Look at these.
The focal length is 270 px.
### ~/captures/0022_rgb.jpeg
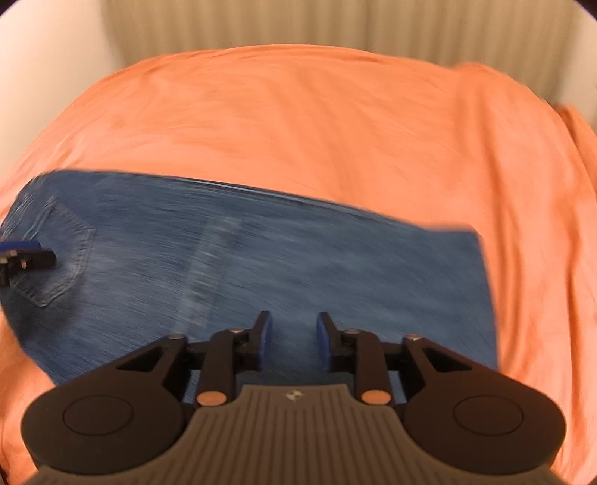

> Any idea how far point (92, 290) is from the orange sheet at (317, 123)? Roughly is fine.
The real-world distance between point (92, 290) and the orange sheet at (317, 123) is approximately 36 centimeters.
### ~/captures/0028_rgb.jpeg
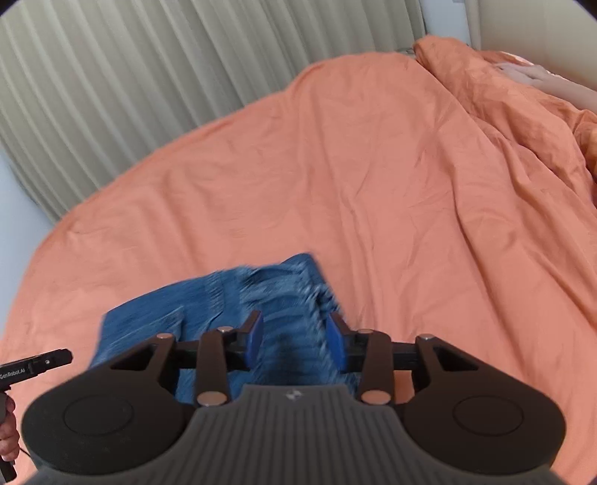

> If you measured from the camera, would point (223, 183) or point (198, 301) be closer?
Between point (198, 301) and point (223, 183), the nearer to the camera turns out to be point (198, 301).
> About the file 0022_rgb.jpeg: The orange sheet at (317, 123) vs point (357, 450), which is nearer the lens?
From the camera's viewpoint, the closer of the orange sheet at (317, 123) and point (357, 450) is point (357, 450).
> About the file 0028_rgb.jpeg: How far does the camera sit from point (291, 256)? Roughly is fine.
Point (291, 256) sits 29 centimeters from the camera.
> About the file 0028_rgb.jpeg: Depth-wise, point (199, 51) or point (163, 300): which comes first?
Of point (163, 300) and point (199, 51), the one nearer the lens is point (163, 300).
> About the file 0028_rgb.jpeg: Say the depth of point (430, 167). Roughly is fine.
In camera coordinates, point (430, 167) has a depth of 30 centimeters.
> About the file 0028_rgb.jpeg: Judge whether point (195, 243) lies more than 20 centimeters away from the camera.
yes
